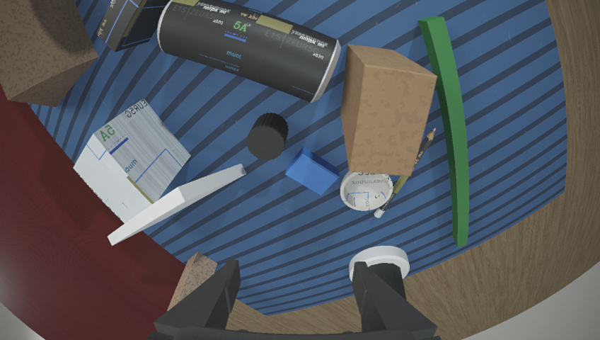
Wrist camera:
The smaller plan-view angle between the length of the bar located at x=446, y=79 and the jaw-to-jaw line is 64°.
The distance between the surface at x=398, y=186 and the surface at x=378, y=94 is 6.4 inches.
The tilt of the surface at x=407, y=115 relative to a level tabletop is 0°.
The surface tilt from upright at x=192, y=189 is 0°.
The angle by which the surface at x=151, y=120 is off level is 90°.
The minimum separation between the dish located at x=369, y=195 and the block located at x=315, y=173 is 0.2 inches.
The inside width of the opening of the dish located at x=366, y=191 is 1.9 inches.
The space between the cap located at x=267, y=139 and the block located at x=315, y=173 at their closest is 0.7 inches.
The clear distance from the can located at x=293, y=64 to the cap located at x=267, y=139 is 1.3 inches.
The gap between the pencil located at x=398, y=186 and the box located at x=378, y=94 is 1.9 inches.
